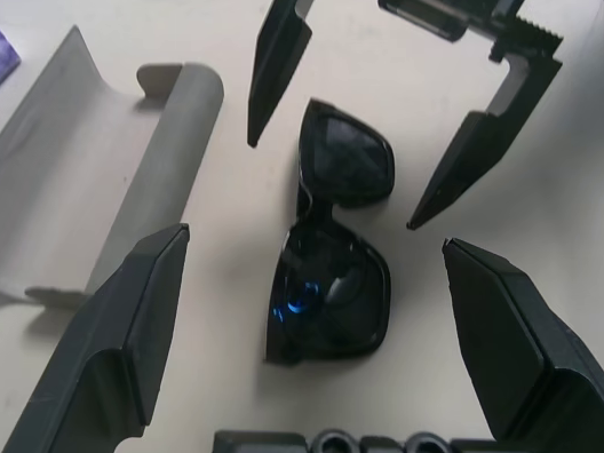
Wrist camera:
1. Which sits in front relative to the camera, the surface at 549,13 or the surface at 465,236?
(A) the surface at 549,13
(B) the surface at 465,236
(B)
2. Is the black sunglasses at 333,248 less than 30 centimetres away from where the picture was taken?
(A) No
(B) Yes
(B)
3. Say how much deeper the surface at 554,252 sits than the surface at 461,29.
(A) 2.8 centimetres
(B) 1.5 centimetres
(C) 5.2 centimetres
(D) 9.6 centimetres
(C)
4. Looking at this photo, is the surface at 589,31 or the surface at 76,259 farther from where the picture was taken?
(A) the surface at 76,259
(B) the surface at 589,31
(B)
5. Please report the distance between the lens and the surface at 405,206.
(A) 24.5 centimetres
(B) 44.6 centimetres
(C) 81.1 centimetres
(A)
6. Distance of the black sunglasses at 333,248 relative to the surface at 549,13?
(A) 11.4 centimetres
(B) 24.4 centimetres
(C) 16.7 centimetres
(B)
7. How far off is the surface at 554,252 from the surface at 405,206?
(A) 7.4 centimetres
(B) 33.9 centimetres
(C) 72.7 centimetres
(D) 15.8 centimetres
(A)
